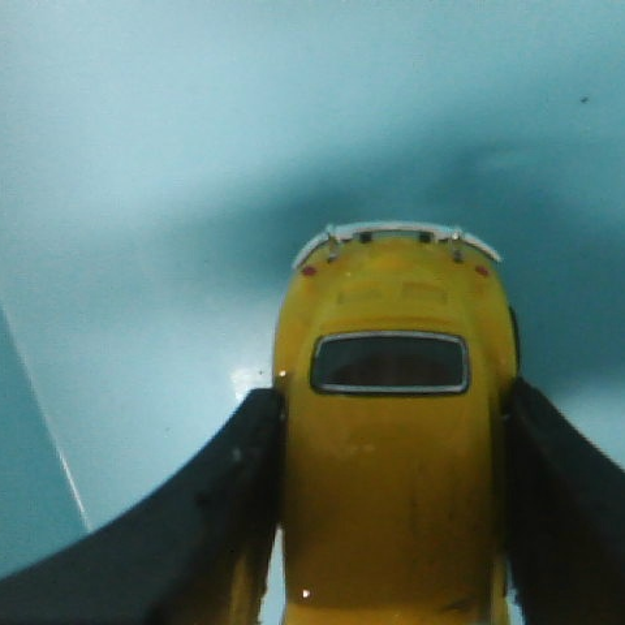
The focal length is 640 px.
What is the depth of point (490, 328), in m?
0.120
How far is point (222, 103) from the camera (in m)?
0.146
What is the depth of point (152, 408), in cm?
16.1
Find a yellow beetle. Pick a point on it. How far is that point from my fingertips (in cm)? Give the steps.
Where the fingertips would meet: pixel (390, 468), depth ≈ 11.6 cm
Yellow beetle: pixel (396, 348), depth ≈ 10.5 cm
Ahead = object depth - fingertip depth = 10.5 - 11.6 = -1.1 cm
Right of the fingertips ≈ 0.1 cm
Down from the fingertips ≈ -2.3 cm
Total distance = √(ahead² + right² + down²) = √((-1.1)² + 0.1² + (-2.3)²) = 2.6 cm
